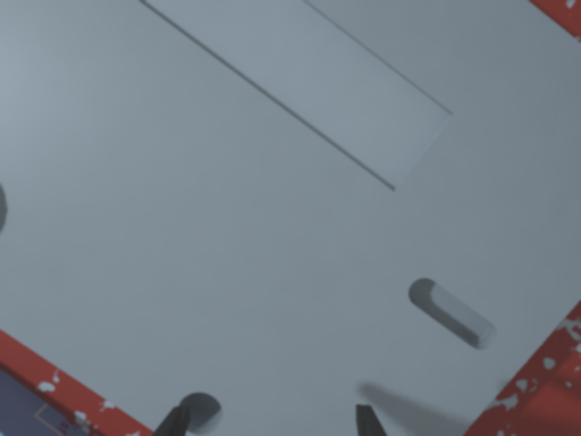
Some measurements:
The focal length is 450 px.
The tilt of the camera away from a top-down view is 9 deg.
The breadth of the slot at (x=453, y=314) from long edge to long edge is 0.010 m.
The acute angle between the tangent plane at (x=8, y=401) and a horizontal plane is 90 deg.
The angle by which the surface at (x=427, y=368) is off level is 0 deg.
